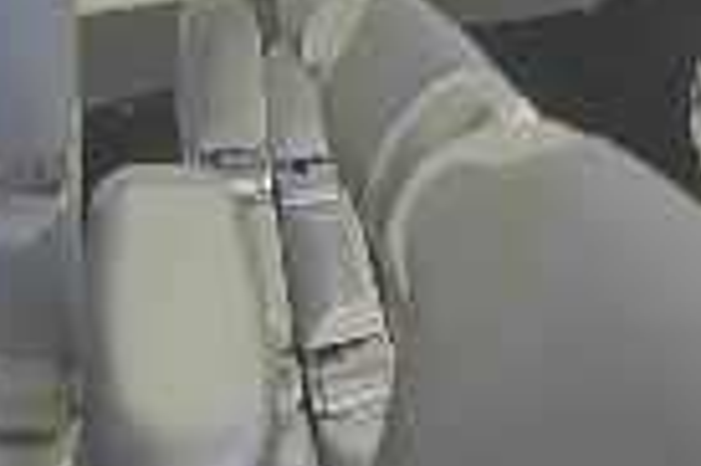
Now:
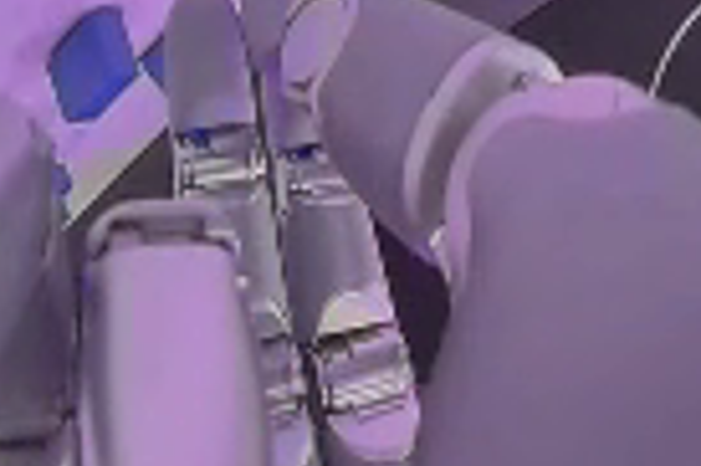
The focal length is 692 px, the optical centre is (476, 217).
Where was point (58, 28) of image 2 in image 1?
out of view
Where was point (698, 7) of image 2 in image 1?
out of view
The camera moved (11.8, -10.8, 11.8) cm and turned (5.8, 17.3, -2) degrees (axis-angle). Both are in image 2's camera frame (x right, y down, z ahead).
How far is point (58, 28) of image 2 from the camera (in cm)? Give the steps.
Match in image 1: out of view, so can't triangulate
Depth by eye ≈ 16.2 cm
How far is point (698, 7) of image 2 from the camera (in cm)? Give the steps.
Match in image 1: out of view, so can't triangulate
Depth by eye ≈ 64.5 cm
